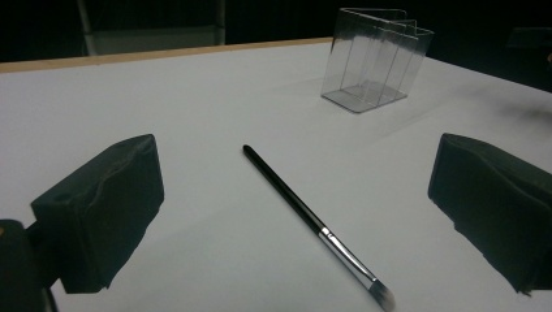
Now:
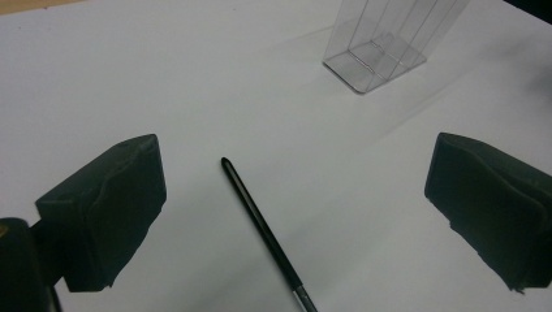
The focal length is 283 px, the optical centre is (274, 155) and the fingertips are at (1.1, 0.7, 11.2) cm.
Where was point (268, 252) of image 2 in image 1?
[290, 208]
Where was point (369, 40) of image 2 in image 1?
[356, 84]
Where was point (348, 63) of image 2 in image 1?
[342, 96]
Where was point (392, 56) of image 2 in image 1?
[376, 92]
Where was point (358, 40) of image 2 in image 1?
[348, 84]
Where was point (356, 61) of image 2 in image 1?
[348, 95]
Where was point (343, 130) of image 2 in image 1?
[345, 134]
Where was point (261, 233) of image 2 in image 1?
[283, 194]
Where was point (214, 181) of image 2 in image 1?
[237, 161]
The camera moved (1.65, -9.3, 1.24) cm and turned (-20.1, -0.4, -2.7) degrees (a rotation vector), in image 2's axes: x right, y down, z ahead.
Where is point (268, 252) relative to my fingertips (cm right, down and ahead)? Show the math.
Same point in image 1: (290, 208)
Lens distortion: small
Without the rotation = (290, 208) rotated by (20.1, 0.4, 2.7) degrees = (292, 108)
Shift in y = 108 - 252 = -144 px
Pixels from centre = 108 - 155 = -47 px
Depth = (focal length * move down - pixels from centre * move ahead) / shift = (283 * (-9.3) - (-47) * 1.24) / (-144) = (-2631.9 - (-58.28)) / (-144) = -2573.62 / (-144) = 17.9 cm
Right of the camera = (x - centre x) * depth / focal length = (268 - 274) * 17.9 / 283 = -0.4 cm
Down from the camera = (y - centre y) * depth / focal length = (252 - 155) * 17.9 / 283 = 6.1 cm
Offset = (right, down, depth) - fingertips = (-0.4, 6.1, 17.9) - (1.1, 0.7, 11.2) = (-1.5, 5.4, 6.7) cm
Is that point where the fingertips would close? no
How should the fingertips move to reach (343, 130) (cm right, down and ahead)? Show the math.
Same point in image 1: (345, 134)
Lens distortion: small
Without the rotation = (345, 134) rotated by (20.1, 0.4, 2.7) degrees = (357, 31)
Shift in y = 31 - 130 = -99 px
Pixels from centre = 31 - 155 = -124 px
Depth = (focal length * move down - pixels from centre * move ahead) / shift = (283 * (-9.3) - (-124) * 1.24) / (-99) = (-2631.9 - (-153.76)) / (-99) = -2478.14 / (-99) = 25.0 cm
Right of the camera = (x - centre x) * depth / focal length = (343 - 274) * 25.0 / 283 = 6.1 cm
Down from the camera = (y - centre y) * depth / focal length = (130 - 155) * 25.0 / 283 = -2.2 cm
Offset = (right, down, depth) - fingertips = (6.1, -2.2, 25.0) - (1.1, 0.7, 11.2) = (5.0, -2.9, 13.8) cm
Is that point where the fingertips would close? no
